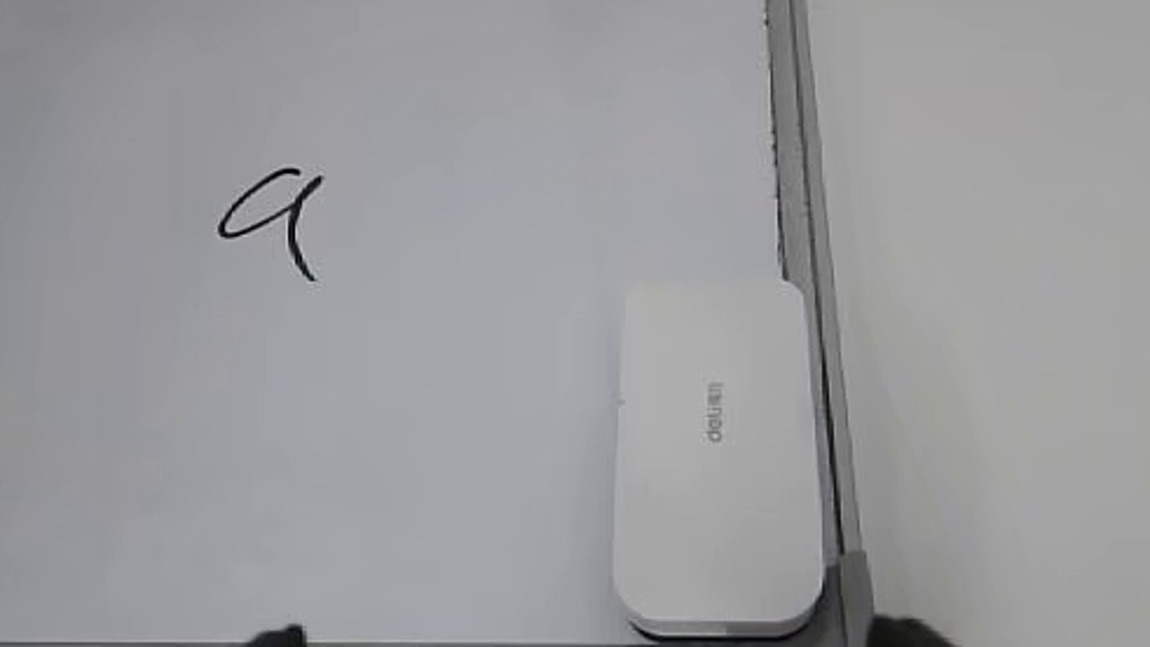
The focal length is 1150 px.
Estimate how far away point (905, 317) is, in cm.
41.0
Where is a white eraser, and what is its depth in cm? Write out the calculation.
Location: (715, 484)
Endpoints: (619, 459), (818, 459)
Apparent size = 818 - 619 = 199 px
Real size ≈ 6.0 cm
Distance = focal length * real size / apparent size = 1150 * 6.0 / 199 = 34.7 cm
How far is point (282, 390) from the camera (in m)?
0.417
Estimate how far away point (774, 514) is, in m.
0.333
